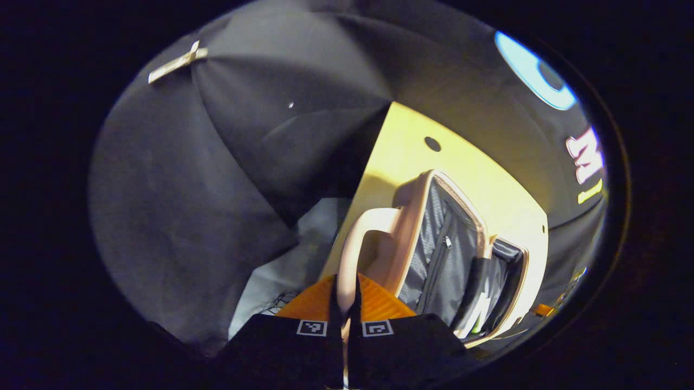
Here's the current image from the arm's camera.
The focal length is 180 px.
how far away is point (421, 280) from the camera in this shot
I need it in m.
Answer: approx. 0.233 m
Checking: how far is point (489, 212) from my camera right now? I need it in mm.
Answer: approx. 401 mm
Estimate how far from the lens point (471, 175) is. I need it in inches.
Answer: approx. 17.0 in
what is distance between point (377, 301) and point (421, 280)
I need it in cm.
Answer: approx. 18.5 cm
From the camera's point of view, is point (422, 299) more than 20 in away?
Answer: no
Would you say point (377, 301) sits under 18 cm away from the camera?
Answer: yes
